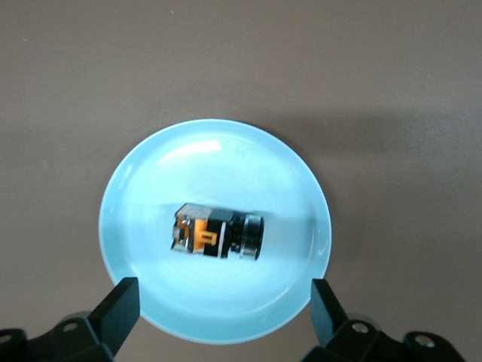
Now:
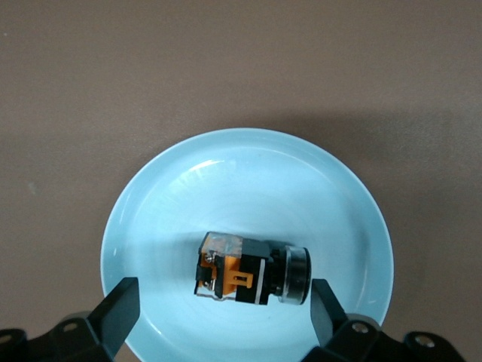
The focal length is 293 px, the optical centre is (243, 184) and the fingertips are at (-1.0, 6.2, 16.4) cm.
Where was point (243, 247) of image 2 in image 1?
[211, 214]
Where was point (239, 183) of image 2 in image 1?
[212, 164]
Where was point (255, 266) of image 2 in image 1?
[218, 227]
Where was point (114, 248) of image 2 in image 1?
[110, 214]
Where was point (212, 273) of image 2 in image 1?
[185, 233]
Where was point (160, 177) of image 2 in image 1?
[148, 158]
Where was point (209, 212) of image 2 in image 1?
[187, 187]
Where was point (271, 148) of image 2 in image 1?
[238, 136]
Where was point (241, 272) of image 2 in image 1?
[207, 232]
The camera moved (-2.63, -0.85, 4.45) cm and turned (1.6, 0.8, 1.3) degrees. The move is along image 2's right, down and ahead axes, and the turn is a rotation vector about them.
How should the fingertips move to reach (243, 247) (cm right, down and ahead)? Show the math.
In image 1: (211, 214)
Lens distortion: small
With the camera's turn undone = (211, 214) rotated by (-1.6, -0.8, -1.3) degrees = (208, 223)
Parallax in x = 208 - 243 = -35 px
Pixels from centre = 208 - 243 = -35 px
Depth = (focal length * move right - pixels from centre * move ahead) / parallax = (293 * (-2.63) - (-35) * 4.45) / (-35) = (-770.59 - (-155.75)) / (-35) = -614.84 / (-35) = 17.6 cm
Right of the camera = (x - centre x) * depth / focal length = (243 - 243) * 17.6 / 293 = 0.0 cm
Down from the camera = (y - centre y) * depth / focal length = (247 - 184) * 17.6 / 293 = 3.8 cm
Offset = (right, down, depth) - fingertips = (0.0, 3.8, 17.6) - (-1.0, 6.2, 16.4) = (1.0, -2.4, 1.2) cm
Between the fingers? no
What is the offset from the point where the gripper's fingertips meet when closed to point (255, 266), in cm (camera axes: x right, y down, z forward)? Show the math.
In image 1: (218, 227)
Lens distortion: small
With the camera's turn undone = (218, 227) rotated by (-1.6, -0.8, -1.3) degrees = (215, 236)
Parallax in x = 215 - 255 = -40 px
Pixels from centre = 215 - 243 = -28 px
Depth = (focal length * move right - pixels from centre * move ahead) / parallax = (293 * (-2.63) - (-28) * 4.45) / (-40) = (-770.59 - (-124.6)) / (-40) = -645.99 / (-40) = 16.1 cm
Right of the camera = (x - centre x) * depth / focal length = (255 - 243) * 16.1 / 293 = 0.7 cm
Down from the camera = (y - centre y) * depth / focal length = (266 - 184) * 16.1 / 293 = 4.5 cm
Offset = (right, down, depth) - fingertips = (0.7, 4.5, 16.1) - (-1.0, 6.2, 16.4) = (1.7, -1.7, -0.3) cm
Between the fingers? maybe
